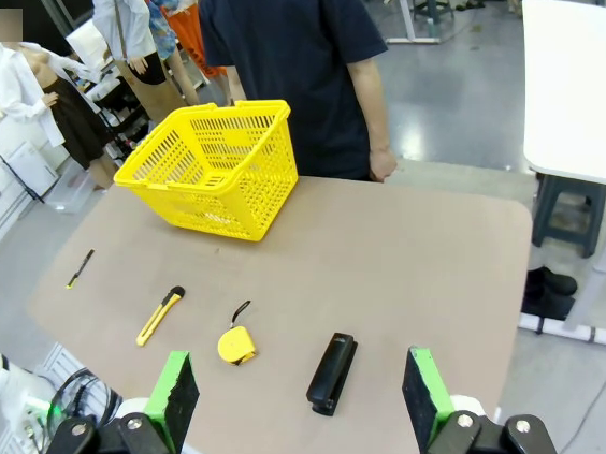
Query: At what distance from the camera does the spot at pixel (313, 302) appear?
Result: 65.0 cm.
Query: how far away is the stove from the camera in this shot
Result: No stove in this image.
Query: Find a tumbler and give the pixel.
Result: Tumbler not visible.
Query: Nearer to camera: the spot at pixel (451, 352), or the spot at pixel (182, 321)?
Result: The spot at pixel (451, 352).
Query: Point to a black stapler, then give the depth in centimetres.
Result: (333, 372), 51.2 cm
